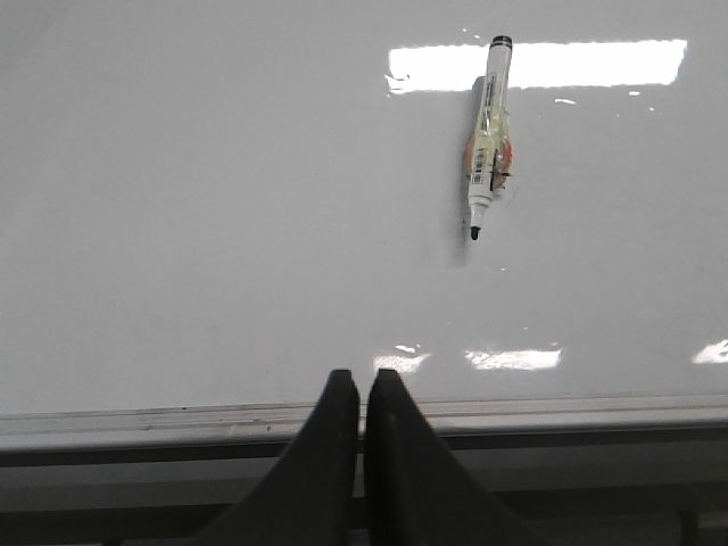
Query: Give the depth of the spot at (146, 236) relative to the camera. [cm]
Result: 34.2cm
Query: Give the depth of the spot at (546, 213) relative to the camera. [cm]
Result: 35.7cm
Query: Give the depth of the spot at (137, 143) relative to the camera. [cm]
Result: 35.9cm
